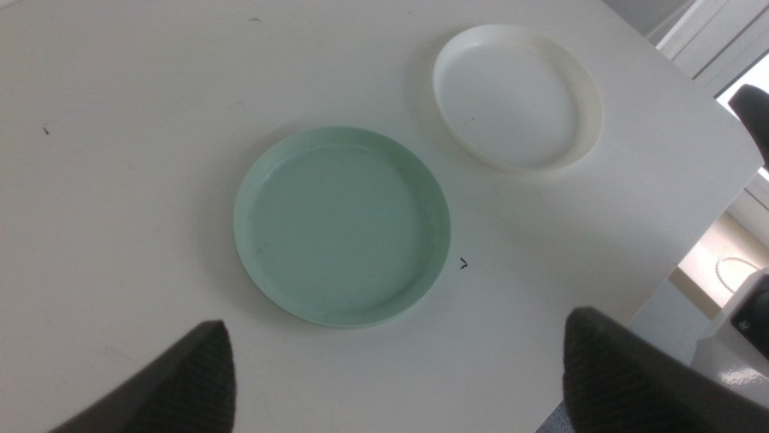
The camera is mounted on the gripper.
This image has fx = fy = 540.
the mint green bowl at column 343, row 226 distance along gripper axis - 357 millimetres
gripper lateral delta to the mint green bowl at column 343, row 226 - 41 millimetres to the left
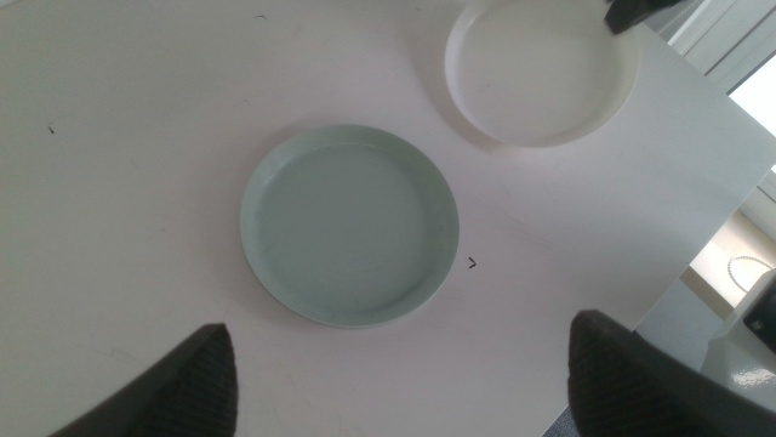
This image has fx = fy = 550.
the mint green bowl at column 348, row 214 distance along gripper axis - 365 millimetres
gripper lateral delta to the mint green bowl at column 348, row 214 - 39 millimetres to the left
